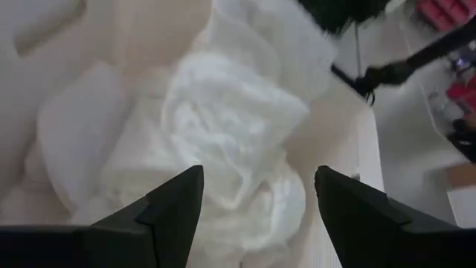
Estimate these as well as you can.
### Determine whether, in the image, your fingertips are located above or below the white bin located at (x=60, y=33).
below

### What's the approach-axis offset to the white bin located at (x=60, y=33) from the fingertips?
15.3 cm

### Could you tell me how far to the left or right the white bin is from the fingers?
18.4 cm left

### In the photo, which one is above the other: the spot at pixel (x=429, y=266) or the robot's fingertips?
the robot's fingertips

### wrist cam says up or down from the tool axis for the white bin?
up

